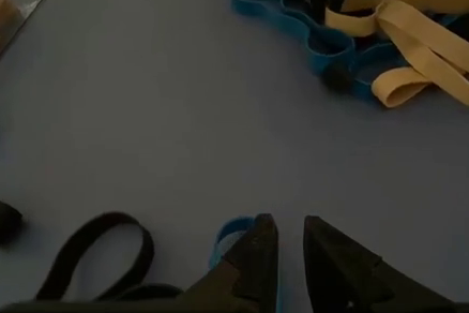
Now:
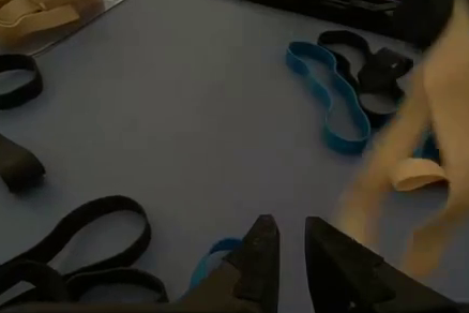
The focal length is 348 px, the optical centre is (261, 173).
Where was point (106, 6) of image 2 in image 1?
[24, 15]
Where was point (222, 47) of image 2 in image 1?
[161, 19]
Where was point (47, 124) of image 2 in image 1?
[7, 164]
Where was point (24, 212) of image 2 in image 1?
[15, 263]
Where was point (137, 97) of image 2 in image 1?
[90, 102]
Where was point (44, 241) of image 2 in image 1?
[45, 288]
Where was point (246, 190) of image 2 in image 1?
[236, 162]
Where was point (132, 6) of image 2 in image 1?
[51, 6]
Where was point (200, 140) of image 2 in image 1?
[172, 126]
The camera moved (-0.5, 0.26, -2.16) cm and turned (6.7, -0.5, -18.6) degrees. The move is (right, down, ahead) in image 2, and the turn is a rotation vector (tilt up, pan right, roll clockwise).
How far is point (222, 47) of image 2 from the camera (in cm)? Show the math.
Same point in image 1: (161, 19)
Lens distortion: small
With the camera's turn undone = (161, 19) rotated by (-6.7, 0.5, 18.6) degrees = (214, 43)
Disparity in x = 214 − 222 = -8 px, too small to triangulate
Depth ≈ 38.1 cm
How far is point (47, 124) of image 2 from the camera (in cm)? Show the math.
Same point in image 1: (7, 164)
Lens distortion: small
With the camera's turn undone = (7, 164) rotated by (-6.7, 0.5, 18.6) degrees = (23, 125)
Disparity in x = 23 − 47 = -24 px
Pixels from centre = 23 − 261 = -238 px
Depth = (focal length × move right − pixels from centre × move ahead) ÷ disparity = (348 × (-0.5) − (-238) × (-2.16)) ÷ (-24) = (-174 − 514.08) ÷ (-24) = -688.08 ÷ (-24) = 28.7 cm
